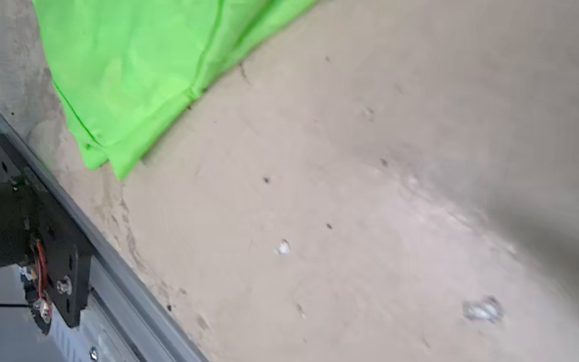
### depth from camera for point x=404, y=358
16.1 centimetres.

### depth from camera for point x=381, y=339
16.7 centimetres.

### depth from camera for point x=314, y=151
17.5 centimetres.

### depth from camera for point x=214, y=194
22.3 centimetres.

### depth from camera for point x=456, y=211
14.0 centimetres.

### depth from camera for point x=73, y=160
33.5 centimetres.

